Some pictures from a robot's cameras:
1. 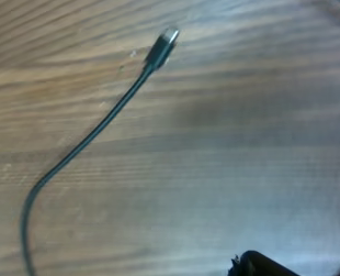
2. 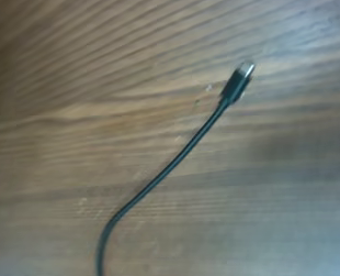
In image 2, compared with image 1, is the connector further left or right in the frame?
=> right
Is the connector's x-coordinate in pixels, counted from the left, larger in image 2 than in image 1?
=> yes
